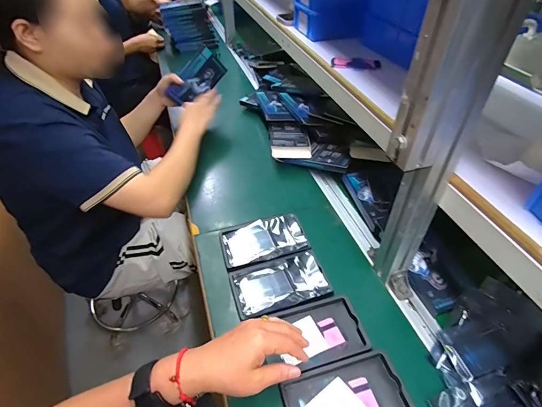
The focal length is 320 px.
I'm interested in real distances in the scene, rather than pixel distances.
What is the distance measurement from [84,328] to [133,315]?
22.8cm

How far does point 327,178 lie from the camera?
751 mm

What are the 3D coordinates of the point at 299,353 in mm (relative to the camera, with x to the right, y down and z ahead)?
(33, 178, 384)

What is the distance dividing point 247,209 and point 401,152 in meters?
0.53

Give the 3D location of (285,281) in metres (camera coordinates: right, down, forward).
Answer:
(0.024, 0.135, 0.555)

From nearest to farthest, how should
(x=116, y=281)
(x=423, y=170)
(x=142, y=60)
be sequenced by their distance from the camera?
(x=423, y=170), (x=116, y=281), (x=142, y=60)

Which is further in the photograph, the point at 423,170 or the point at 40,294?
the point at 40,294

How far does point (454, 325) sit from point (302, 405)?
253mm

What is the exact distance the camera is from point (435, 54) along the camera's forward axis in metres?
0.30

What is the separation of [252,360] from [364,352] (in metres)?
0.20

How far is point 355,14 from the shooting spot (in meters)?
0.72

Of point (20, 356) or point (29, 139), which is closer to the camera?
point (29, 139)

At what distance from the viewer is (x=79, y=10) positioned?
548mm

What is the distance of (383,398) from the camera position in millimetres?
434

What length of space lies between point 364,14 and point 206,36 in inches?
30.18

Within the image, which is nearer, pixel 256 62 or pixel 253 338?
pixel 253 338

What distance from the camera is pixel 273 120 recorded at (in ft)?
2.76

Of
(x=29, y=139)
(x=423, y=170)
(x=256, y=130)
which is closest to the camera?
(x=423, y=170)

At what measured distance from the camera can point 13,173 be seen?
2.156 feet

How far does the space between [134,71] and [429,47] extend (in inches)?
50.17

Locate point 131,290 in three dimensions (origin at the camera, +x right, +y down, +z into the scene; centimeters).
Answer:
(-37.6, 23.5, 87.3)

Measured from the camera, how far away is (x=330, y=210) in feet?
2.23

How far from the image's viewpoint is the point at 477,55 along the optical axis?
298 millimetres
